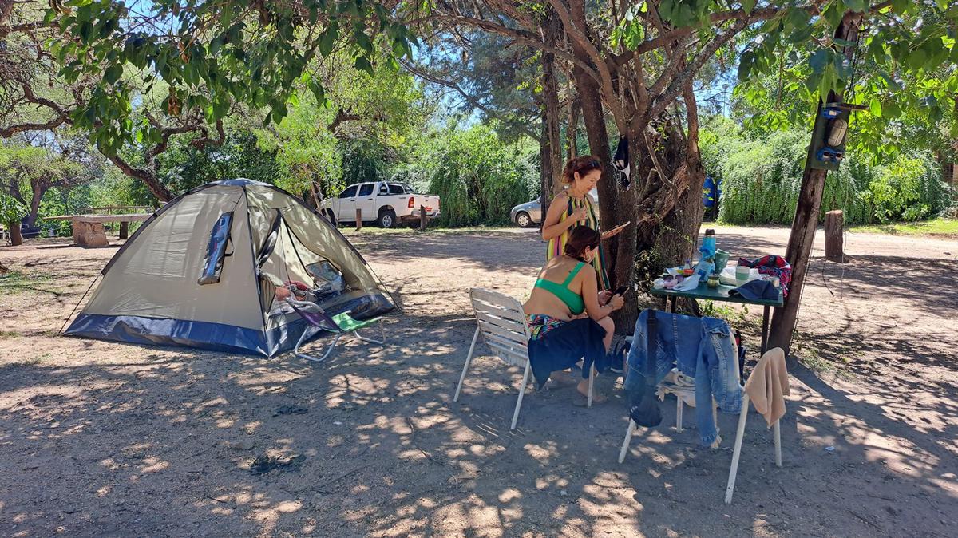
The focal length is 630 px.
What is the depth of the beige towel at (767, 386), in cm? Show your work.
Endpoints: (764, 353), (773, 425)
Physical size ≈ 34.0 cm
Apparent size = √((773 - 764)² + (425 - 353)²) = 73 px
Depth = focal length × physical size / apparent size = 630 × 34.0 / 73 = 293.4 cm
